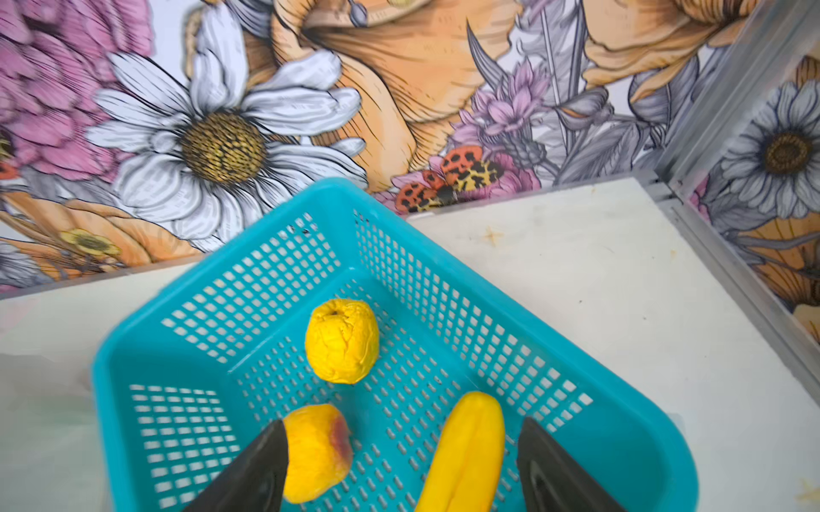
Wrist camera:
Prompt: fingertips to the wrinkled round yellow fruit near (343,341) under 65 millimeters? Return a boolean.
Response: False

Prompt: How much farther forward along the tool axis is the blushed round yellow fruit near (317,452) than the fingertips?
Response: About 7.2 centimeters.

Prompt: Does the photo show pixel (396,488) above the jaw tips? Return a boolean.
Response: False.

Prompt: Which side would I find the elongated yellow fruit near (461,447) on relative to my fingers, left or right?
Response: Right.

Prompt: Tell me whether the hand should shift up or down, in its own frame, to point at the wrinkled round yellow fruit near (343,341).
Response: Down.

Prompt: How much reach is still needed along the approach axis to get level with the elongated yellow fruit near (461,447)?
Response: About 6.8 centimeters.

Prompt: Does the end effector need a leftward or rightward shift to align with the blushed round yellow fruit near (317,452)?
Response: Left.

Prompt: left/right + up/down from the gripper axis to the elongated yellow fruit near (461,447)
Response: Right: 4.5 centimeters, then down: 10.9 centimeters.

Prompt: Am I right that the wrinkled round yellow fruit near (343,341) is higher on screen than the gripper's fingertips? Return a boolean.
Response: True.

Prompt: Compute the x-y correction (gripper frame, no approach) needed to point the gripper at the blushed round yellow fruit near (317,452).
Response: Left: 6.1 centimeters, then down: 12.0 centimeters.

